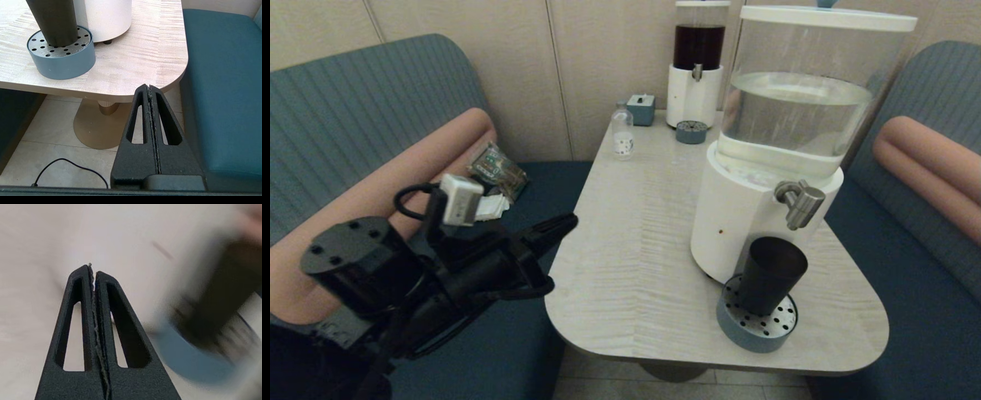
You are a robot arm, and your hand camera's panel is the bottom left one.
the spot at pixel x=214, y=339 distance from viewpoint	42.0 centimetres
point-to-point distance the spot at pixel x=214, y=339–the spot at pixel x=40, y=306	23.7 centimetres
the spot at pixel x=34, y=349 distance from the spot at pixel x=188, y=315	19.9 centimetres
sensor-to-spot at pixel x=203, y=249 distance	37.3 centimetres
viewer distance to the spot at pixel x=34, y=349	38.1 centimetres
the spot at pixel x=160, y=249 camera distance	37.1 centimetres
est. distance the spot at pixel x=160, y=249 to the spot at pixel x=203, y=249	4.7 centimetres
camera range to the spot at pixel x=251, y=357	44.2 centimetres
